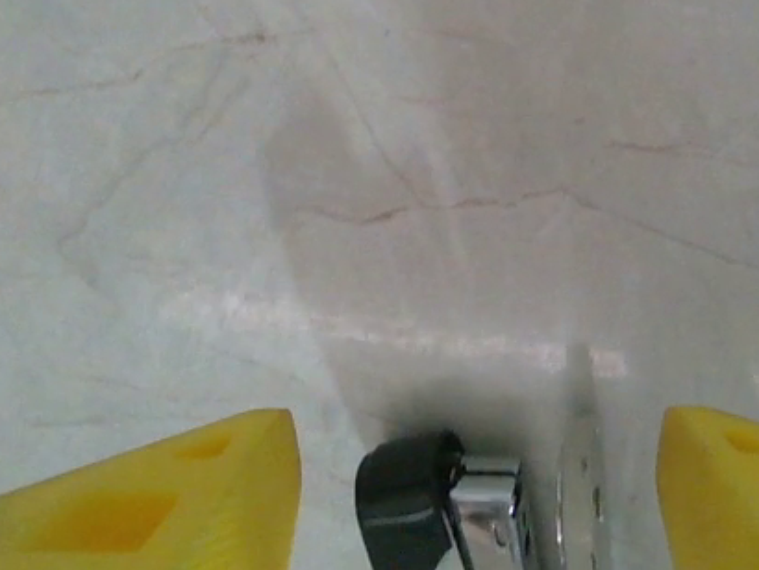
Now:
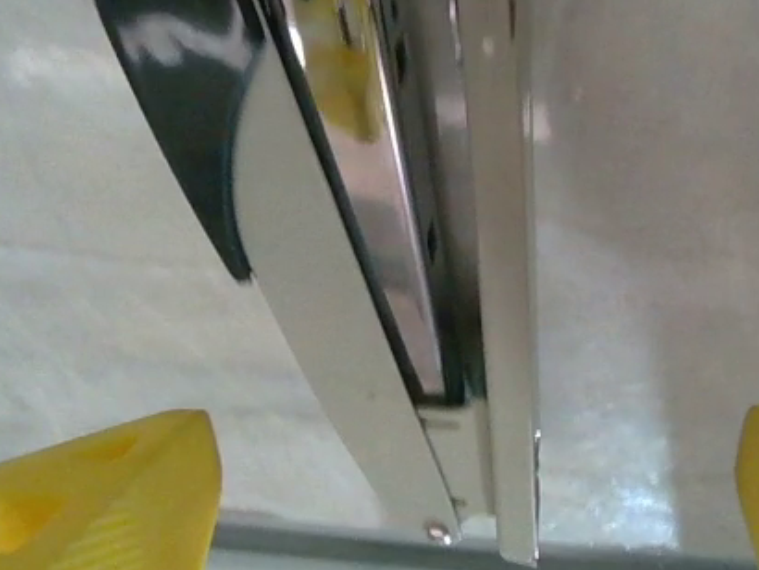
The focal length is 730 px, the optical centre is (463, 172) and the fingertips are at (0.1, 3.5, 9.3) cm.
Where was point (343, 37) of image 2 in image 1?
[496, 542]
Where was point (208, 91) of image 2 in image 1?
[413, 567]
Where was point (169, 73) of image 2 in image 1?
[391, 552]
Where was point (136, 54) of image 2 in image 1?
[376, 541]
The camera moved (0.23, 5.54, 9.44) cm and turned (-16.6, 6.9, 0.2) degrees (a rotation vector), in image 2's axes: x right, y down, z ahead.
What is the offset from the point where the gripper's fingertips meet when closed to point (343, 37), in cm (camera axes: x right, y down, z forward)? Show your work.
Same point in image 1: (496, 542)
Lens distortion: small
With the camera's turn undone = (496, 542) rotated by (16.6, -6.9, -0.2) degrees = (409, 305)
Parallax in y = 305 - 37 = 268 px
Pixels from centre = 305 - 172 = 133 px
Depth = (focal length · move down - pixels from centre · move ahead) / parallax = (730 · 5.54 - 133 · 9.44) / 268 = (4044.2 - 1255.52) / 268 = 2788.68 / 268 = 10.4 cm
Right of the camera = (x - centre x) · depth / focal length = (343 - 463) · 10.4 / 730 = -1.7 cm
Down from the camera = (y - centre y) · depth / focal length = (37 - 172) · 10.4 / 730 = -1.9 cm
From the fingertips = (right, down, depth) - fingertips = (-1.7, -1.9, 10.4) - (0.1, 3.5, 9.3) = (-1.8, -5.4, 1.1) cm
Between the fingers? no
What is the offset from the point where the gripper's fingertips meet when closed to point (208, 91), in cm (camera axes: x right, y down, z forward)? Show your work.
Same point in image 1: (413, 567)
Lens distortion: small
With the camera's turn undone = (413, 567) rotated by (16.6, -6.9, -0.2) degrees = (334, 328)
Parallax in y = 328 - 91 = 237 px
Pixels from centre = 328 - 172 = 156 px
Depth = (focal length · move down - pixels from centre · move ahead) / parallax = (730 · 5.54 - 156 · 9.44) / 237 = (4044.2 - 1472.64) / 237 = 2571.56 / 237 = 10.9 cm
Right of the camera = (x - centre x) · depth / focal length = (208 - 463) · 10.9 / 730 = -3.8 cm
Down from the camera = (y - centre y) · depth / focal length = (91 - 172) · 10.9 / 730 = -1.2 cm
From the fingertips = (right, down, depth) - fingertips = (-3.8, -1.2, 10.9) - (0.1, 3.5, 9.3) = (-3.9, -4.7, 1.6) cm
Between the fingers? no
